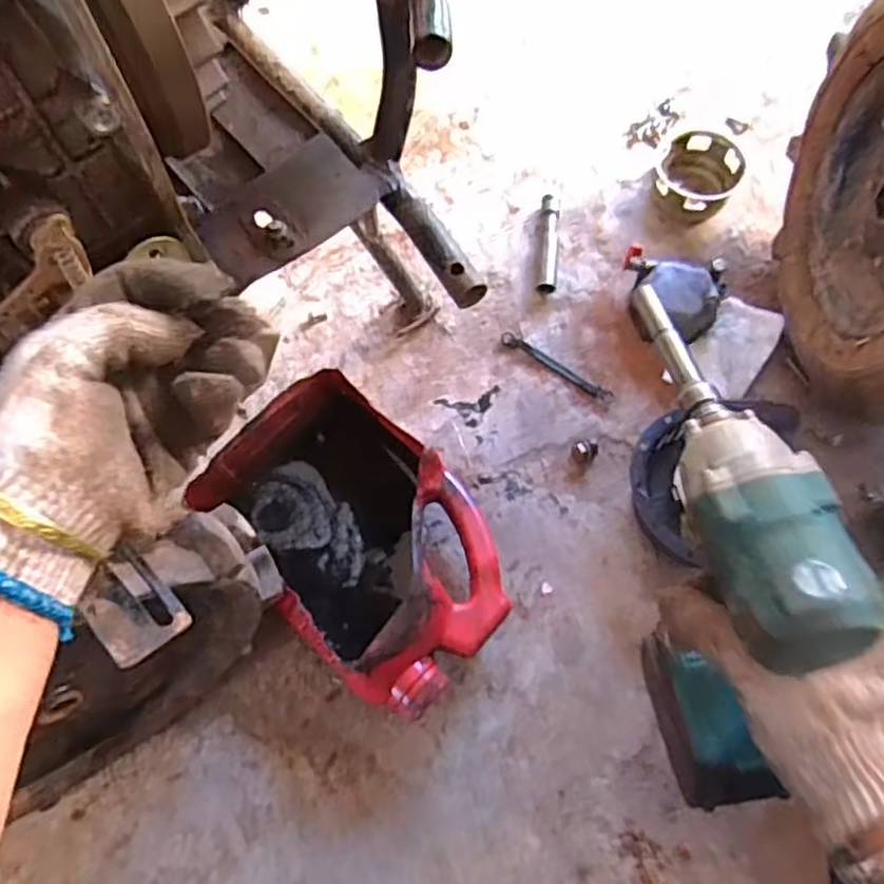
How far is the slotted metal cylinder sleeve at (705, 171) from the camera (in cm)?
82.9
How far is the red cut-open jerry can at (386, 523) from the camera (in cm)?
66.4
